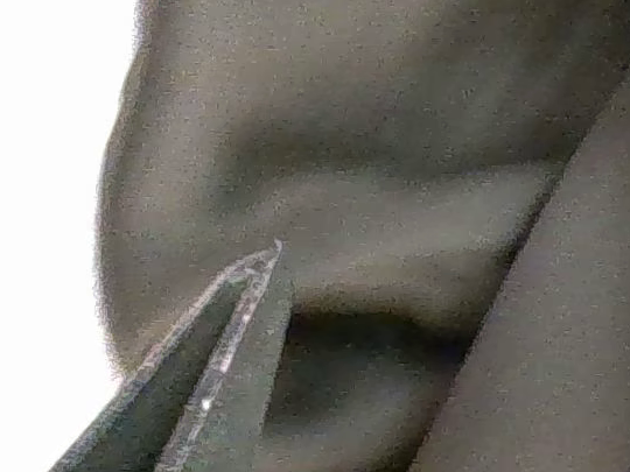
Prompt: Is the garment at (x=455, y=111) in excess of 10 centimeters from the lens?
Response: yes

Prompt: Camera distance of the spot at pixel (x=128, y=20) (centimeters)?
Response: 18.0 centimeters

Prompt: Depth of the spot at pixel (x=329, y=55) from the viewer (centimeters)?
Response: 17.9 centimeters

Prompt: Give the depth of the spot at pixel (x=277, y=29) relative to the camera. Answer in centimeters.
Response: 17.6 centimeters

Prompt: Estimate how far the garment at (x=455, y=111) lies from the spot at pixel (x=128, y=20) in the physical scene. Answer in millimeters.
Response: 74 millimeters

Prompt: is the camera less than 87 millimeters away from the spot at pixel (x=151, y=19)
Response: no

